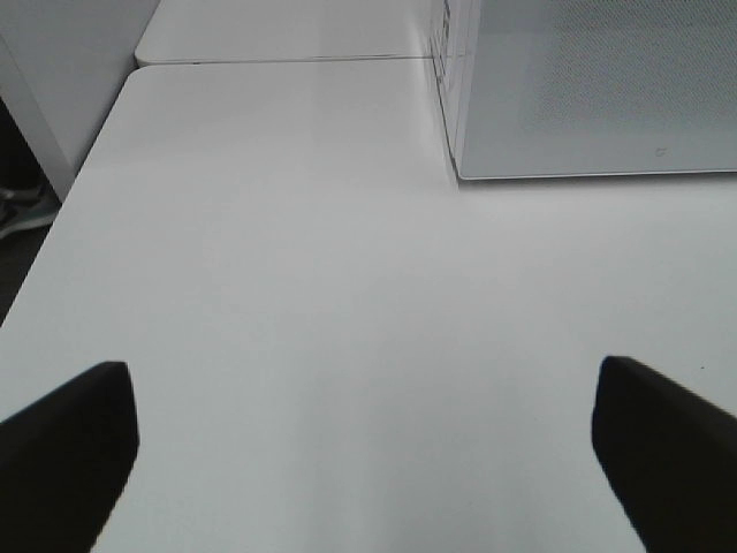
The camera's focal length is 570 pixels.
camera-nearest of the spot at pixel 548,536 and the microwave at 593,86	the spot at pixel 548,536
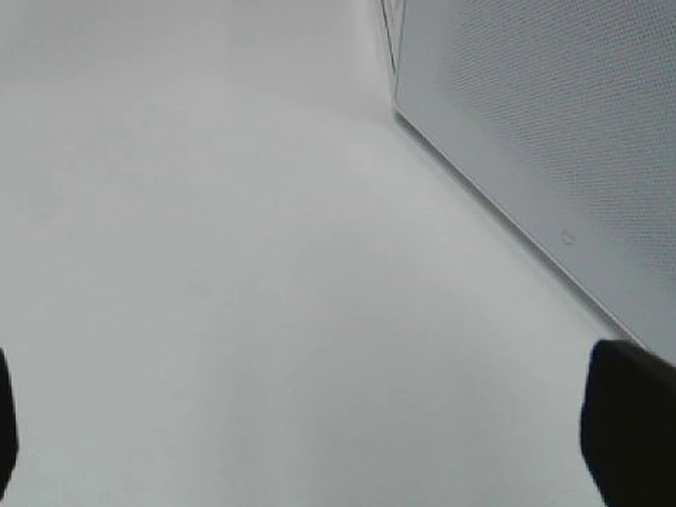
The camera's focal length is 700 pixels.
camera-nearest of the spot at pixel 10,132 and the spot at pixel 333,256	the spot at pixel 333,256
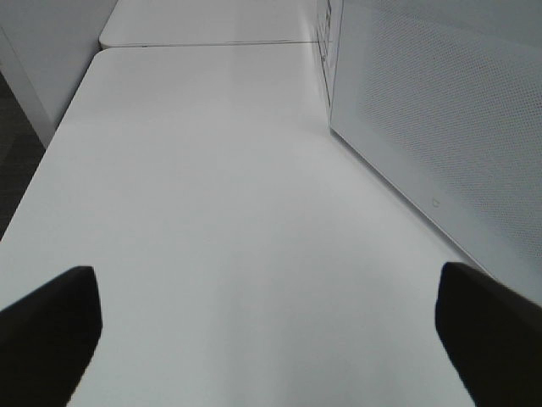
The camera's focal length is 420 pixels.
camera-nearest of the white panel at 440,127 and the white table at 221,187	the white panel
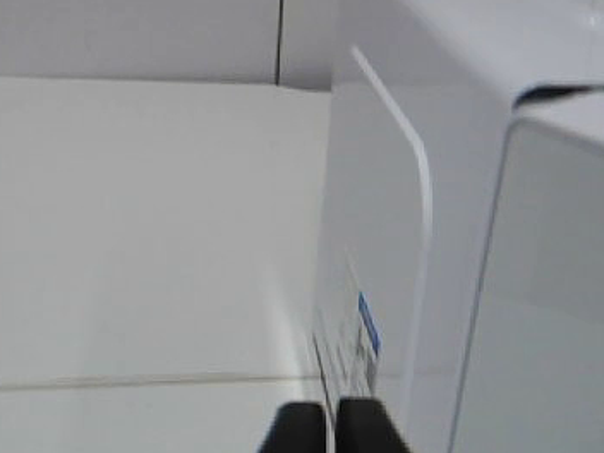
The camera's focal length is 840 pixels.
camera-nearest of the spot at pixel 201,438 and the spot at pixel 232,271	the spot at pixel 201,438
